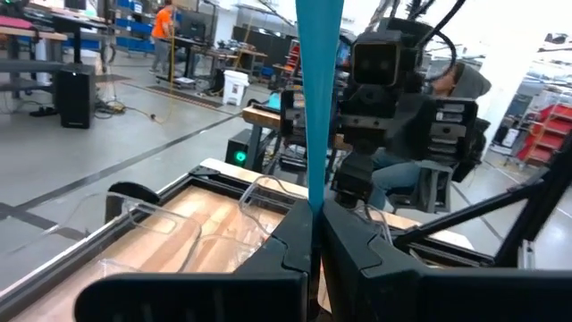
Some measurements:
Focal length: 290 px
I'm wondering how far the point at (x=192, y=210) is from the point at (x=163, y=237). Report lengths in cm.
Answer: 10.6 cm
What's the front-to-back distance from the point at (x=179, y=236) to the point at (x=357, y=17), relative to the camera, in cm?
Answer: 415.2 cm
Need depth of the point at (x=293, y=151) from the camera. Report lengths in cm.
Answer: 273.9 cm
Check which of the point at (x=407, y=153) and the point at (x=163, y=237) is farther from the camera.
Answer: the point at (x=163, y=237)
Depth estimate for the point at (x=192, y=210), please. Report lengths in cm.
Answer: 60.0 cm
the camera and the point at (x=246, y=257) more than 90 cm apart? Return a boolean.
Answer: false
